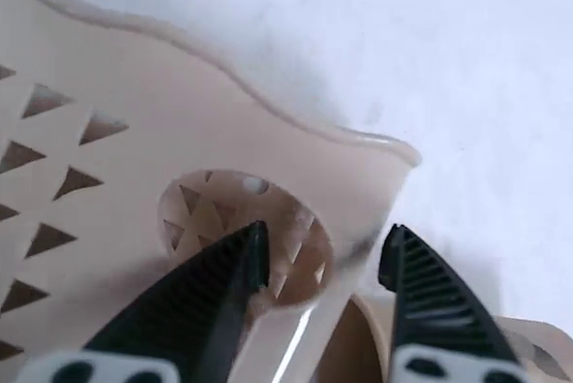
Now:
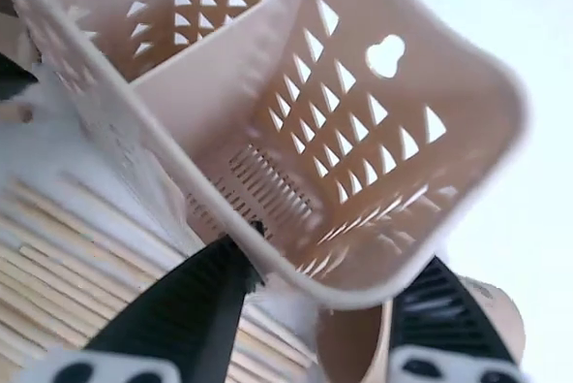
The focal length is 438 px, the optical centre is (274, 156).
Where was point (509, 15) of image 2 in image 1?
out of view
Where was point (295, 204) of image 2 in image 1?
hidden
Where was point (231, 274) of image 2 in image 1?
on the gripper
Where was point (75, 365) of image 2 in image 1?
on the gripper
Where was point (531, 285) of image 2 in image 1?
out of view
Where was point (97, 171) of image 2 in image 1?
hidden
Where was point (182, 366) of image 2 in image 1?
on the gripper
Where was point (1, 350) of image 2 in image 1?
out of view
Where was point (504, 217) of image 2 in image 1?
out of view
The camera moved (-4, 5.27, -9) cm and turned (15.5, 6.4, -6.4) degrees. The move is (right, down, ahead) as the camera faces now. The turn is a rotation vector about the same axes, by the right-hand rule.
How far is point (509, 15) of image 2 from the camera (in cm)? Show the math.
Same point in image 1: out of view, so can't triangulate
Estimated depth ≈ 33.2 cm
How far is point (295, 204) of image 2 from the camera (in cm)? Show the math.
Same point in image 1: hidden, so can't triangulate
Estimated depth ≈ 24.1 cm
